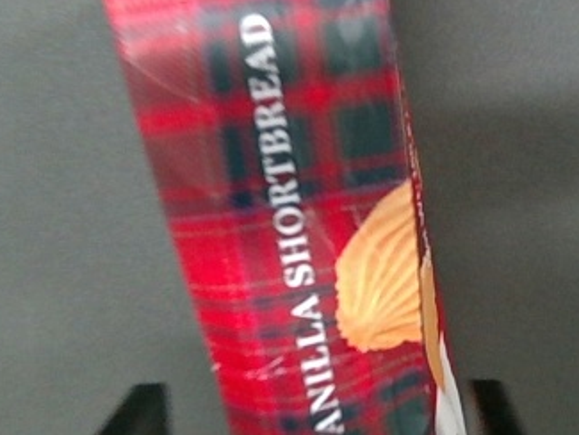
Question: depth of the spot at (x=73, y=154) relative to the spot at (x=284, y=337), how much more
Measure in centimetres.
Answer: 9.1 centimeters

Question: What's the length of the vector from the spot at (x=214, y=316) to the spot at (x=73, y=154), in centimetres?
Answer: 10.9 centimeters

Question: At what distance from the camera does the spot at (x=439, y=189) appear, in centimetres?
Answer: 20.8 centimeters

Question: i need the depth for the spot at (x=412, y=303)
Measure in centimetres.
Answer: 12.6 centimeters

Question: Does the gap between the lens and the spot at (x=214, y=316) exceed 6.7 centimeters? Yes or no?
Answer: Yes

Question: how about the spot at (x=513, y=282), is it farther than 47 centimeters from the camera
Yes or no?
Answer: No

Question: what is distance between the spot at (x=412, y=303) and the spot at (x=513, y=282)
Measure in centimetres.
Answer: 10.2 centimeters

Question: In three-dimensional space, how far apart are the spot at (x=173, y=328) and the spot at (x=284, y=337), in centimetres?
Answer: 11.1 centimeters

